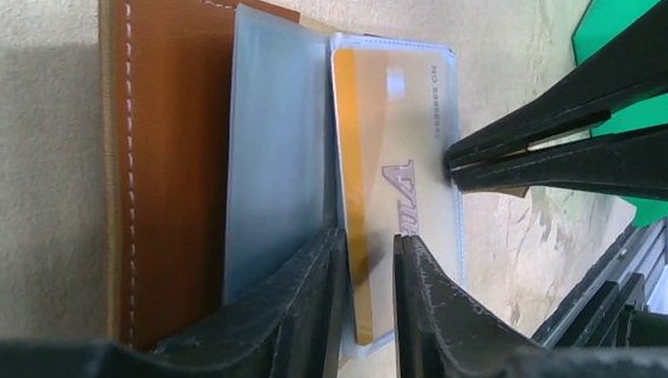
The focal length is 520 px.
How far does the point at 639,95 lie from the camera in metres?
0.120

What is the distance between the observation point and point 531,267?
297 mm

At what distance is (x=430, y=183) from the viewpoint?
0.166 m

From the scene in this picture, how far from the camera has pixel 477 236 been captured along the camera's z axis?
24.2 cm

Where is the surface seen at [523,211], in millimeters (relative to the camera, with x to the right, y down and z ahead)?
(107, 13, 283)

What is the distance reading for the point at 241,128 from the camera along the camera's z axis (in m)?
0.110

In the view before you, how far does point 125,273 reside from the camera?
3.91 inches

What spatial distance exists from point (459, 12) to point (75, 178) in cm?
17.2

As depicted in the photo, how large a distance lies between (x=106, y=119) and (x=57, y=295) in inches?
1.47

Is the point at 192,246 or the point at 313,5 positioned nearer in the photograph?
the point at 192,246

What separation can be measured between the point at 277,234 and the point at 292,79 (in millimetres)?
36

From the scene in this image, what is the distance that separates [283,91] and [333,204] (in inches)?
1.44

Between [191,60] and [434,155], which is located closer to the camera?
[191,60]

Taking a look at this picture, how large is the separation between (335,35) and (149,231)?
2.73 inches

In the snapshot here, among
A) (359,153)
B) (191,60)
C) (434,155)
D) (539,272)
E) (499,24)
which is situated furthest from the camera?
(539,272)

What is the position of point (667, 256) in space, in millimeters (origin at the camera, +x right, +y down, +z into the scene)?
(454, 94, 657)

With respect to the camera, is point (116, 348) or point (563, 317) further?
point (563, 317)

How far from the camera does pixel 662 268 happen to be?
0.634m

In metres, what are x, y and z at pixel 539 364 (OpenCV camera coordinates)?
(0.013, 0.011, 0.032)

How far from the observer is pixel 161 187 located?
10.3 centimetres

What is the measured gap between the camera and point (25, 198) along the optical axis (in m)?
0.102

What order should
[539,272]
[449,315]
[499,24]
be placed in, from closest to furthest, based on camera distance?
[449,315] < [499,24] < [539,272]
